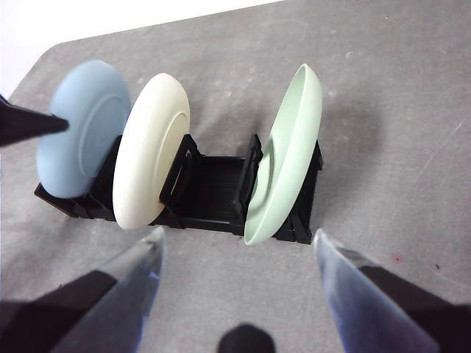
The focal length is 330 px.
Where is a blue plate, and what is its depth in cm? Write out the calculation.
Pixel: (90, 98)
Edge pixels: (44, 187), (114, 69)
Span in pixels = sqrt((114 - 44)^2 + (187 - 69)^2) = 137 px
Actual span: about 18.5 cm
Distance from the camera = focal length * actual span / span in pixels = 330 * 18.5 / 137 = 44.6 cm
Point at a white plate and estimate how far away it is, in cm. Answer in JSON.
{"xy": [157, 125], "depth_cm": 34.5}
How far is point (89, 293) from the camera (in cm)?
8.2
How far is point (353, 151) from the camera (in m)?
0.441
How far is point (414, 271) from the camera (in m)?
0.340
